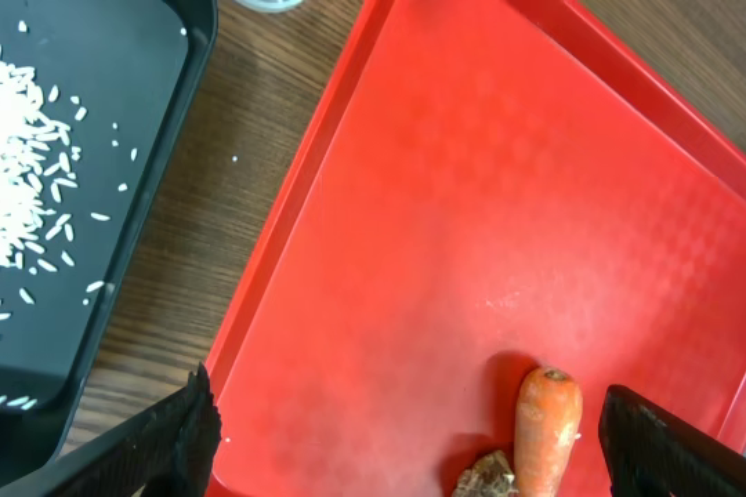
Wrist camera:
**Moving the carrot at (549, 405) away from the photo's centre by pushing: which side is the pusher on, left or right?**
left

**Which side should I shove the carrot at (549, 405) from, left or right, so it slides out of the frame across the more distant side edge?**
right

